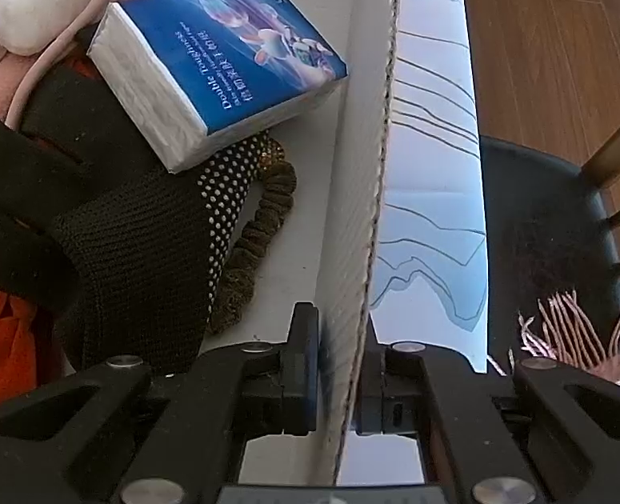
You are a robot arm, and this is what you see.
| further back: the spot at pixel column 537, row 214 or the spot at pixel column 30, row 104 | spot at pixel column 537, row 214 |
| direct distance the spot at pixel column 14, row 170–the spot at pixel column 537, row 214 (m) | 0.55 |
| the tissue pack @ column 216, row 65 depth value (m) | 0.17 |
